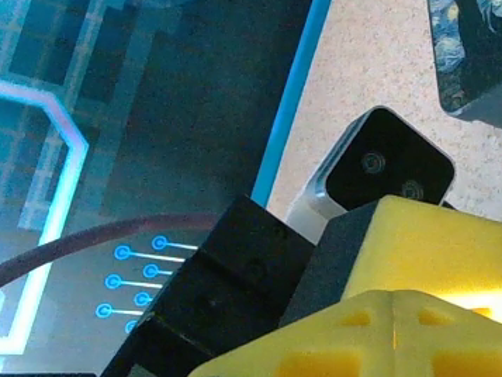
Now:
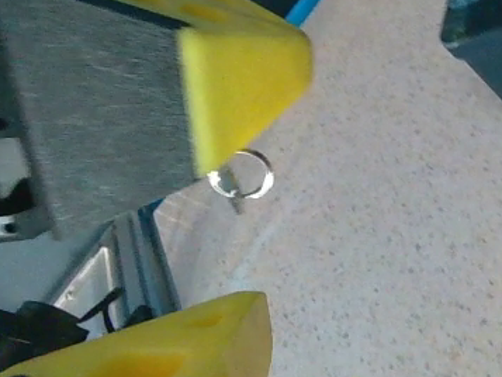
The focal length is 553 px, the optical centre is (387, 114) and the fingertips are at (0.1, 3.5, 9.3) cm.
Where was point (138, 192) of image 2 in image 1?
out of view
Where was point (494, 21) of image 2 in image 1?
[490, 79]
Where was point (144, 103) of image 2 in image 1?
out of view
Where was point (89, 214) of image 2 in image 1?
out of view
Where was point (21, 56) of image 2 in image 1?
out of view
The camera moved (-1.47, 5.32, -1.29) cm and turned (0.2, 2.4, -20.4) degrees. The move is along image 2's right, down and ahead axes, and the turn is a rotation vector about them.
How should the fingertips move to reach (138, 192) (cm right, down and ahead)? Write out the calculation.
In image 1: out of view, so can't triangulate
Estimated depth ≈ 12.0 cm
Right of the camera = (x - centre x) × depth / focal length = (138 - 387) × 12.0 / 553 = -5.4 cm
Down from the camera = (y - centre y) × depth / focal length = (192 - 114) × 12.0 / 553 = 1.7 cm
Offset = (right, down, depth) - fingertips = (-5.4, 1.7, 12.0) - (0.1, 3.5, 9.3) = (-5.5, -1.8, 2.7) cm
If I closed now, would that point be between the fingertips? no
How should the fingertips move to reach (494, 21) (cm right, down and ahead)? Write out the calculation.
In image 1: (490, 79)
Lens distortion: small
Corrected for the turn = (490, 79) rotated by (-0.2, -2.4, 20.4) degrees = (472, 115)
Parallax in y = 115 - 21 = 94 px
Pixels from centre = 115 - 114 = 1 px
Depth = (focal length × move down - pixels from centre × move ahead) / parallax = (553 × 5.32 - 1 × (-1.29)) / 94 = (2941.96 - (-1.29)) / 94 = 2943.25 / 94 = 31.3 cm
Right of the camera = (x - centre x) × depth / focal length = (494 - 387) × 31.3 / 553 = 6.1 cm
Down from the camera = (y - centre y) × depth / focal length = (21 - 114) × 31.3 / 553 = -5.3 cm
Offset = (right, down, depth) - fingertips = (6.1, -5.3, 31.3) - (0.1, 3.5, 9.3) = (6.0, -8.8, 22.0) cm
If I closed now, would that point be between the fingertips? no
